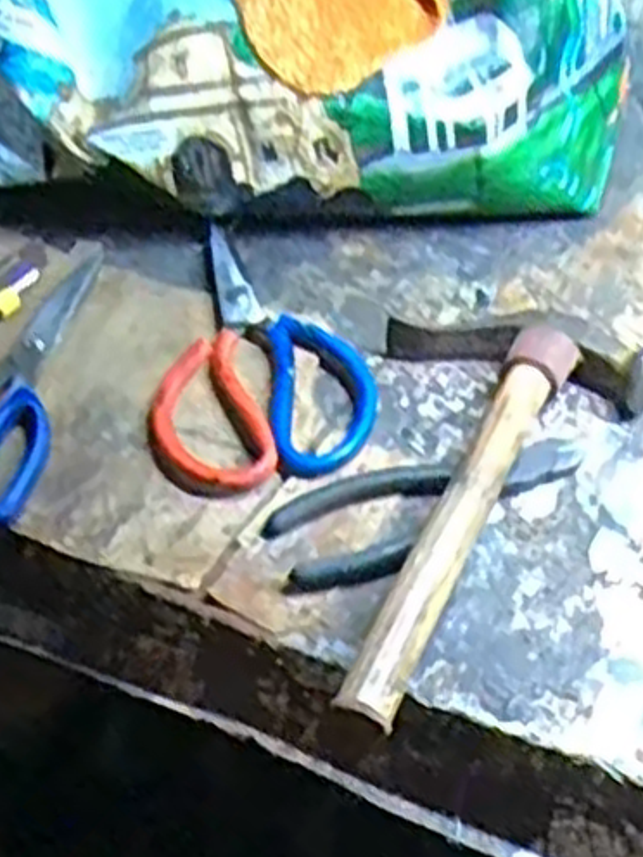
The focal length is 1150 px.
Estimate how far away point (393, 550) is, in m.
0.538
